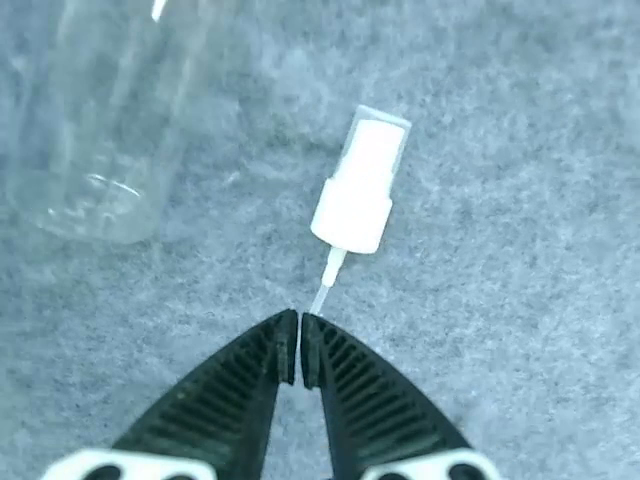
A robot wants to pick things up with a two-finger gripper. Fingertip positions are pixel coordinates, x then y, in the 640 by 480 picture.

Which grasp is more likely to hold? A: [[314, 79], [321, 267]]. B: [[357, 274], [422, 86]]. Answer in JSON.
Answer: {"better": "B", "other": "slips"}

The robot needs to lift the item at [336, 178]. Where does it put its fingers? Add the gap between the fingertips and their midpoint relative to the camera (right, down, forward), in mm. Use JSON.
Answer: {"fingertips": [[294, 160], [426, 202]], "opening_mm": 45, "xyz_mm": [10, -19, 146]}

